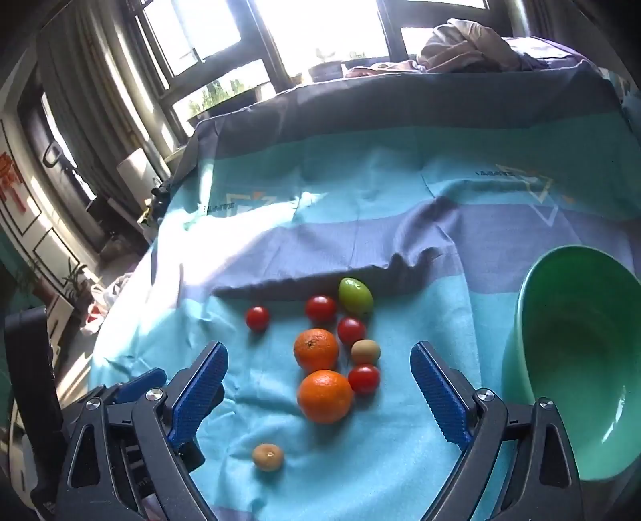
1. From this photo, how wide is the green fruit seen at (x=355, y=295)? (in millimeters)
Maybe 34 mm.
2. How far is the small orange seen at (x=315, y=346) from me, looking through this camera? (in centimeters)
I'd estimate 21.4 cm.
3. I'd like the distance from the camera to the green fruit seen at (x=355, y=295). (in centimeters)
The green fruit seen at (x=355, y=295) sits about 24.5 cm away.
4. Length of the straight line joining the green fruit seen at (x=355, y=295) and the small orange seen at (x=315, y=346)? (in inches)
Somewhere around 2.6 in.
